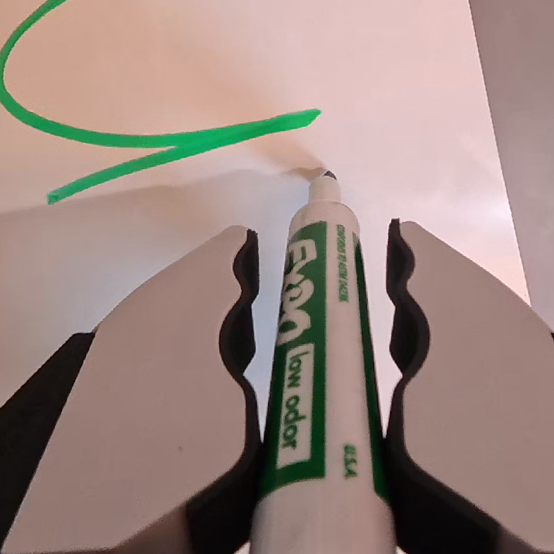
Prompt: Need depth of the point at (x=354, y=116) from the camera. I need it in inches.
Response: 6.2 in

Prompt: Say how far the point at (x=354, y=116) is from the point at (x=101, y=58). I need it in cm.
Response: 6.7 cm

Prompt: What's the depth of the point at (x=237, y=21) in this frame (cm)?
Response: 14.8 cm

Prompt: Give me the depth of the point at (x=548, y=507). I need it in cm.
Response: 6.4 cm

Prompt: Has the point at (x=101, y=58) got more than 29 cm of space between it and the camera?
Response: No

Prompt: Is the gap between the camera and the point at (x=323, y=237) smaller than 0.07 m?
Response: No

